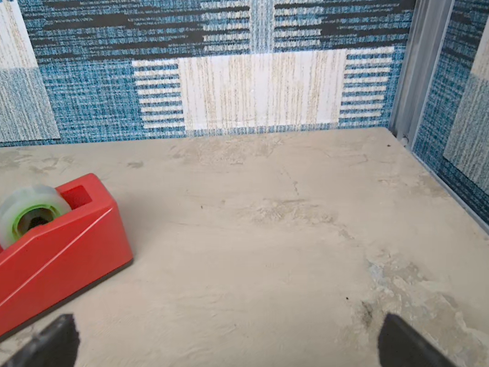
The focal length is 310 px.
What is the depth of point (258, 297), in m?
0.248
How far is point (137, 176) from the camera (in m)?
0.396
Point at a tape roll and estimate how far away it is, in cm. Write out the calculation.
Location: (34, 204)
Edge pixels: (14, 191), (35, 226)
Apparent span = √((35 - 14)² + (226 - 191)²) = 41 px
Physical span ≈ 2.9 cm
Distance = focal length · physical span / apparent span = 310 · 2.9 / 41 = 21.9 cm
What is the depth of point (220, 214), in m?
0.330
